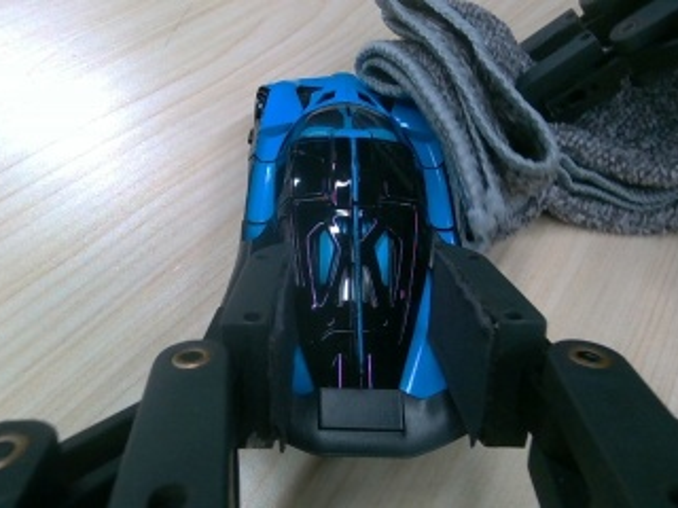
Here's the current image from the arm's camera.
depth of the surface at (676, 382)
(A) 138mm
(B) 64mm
(A)
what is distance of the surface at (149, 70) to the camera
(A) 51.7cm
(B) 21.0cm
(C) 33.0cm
(B)
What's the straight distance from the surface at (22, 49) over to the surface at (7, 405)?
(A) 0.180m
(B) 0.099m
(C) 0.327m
(A)
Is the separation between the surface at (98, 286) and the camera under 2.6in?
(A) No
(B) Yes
(A)
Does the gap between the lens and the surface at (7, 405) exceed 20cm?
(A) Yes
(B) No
(B)
